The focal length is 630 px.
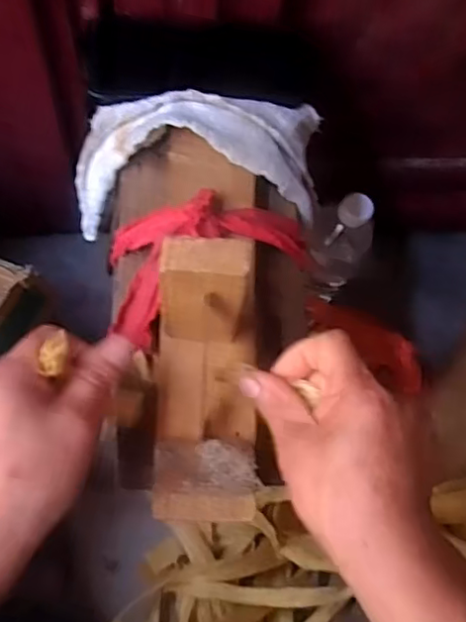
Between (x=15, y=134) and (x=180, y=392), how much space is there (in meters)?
0.355

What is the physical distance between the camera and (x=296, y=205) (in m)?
0.452

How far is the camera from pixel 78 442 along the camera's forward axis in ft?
0.980

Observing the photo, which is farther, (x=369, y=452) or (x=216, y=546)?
(x=216, y=546)

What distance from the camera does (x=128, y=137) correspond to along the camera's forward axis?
42.8cm

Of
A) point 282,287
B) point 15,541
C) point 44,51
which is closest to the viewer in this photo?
point 15,541

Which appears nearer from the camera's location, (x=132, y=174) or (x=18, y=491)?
(x=18, y=491)

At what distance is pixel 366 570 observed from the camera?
0.935 feet

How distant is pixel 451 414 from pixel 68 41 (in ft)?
1.546

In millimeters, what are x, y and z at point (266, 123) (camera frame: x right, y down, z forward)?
(23, -131, 438)

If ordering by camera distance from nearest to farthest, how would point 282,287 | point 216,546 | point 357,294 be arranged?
point 282,287 < point 216,546 < point 357,294

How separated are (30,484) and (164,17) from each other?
1.209 ft

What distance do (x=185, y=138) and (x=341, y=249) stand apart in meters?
0.349

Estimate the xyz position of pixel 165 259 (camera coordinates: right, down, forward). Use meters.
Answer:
(-0.033, -0.025, 0.302)

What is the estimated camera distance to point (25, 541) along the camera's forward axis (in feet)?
0.910

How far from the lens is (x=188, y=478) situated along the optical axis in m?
0.350

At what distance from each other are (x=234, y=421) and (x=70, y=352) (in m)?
0.109

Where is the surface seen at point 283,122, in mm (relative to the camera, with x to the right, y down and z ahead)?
(36, -134, 450)

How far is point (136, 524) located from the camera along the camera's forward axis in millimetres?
675

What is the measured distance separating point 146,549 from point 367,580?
42.8 centimetres

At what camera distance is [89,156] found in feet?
1.507

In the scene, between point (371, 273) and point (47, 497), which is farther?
point (371, 273)

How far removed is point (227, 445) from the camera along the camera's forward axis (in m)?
0.360
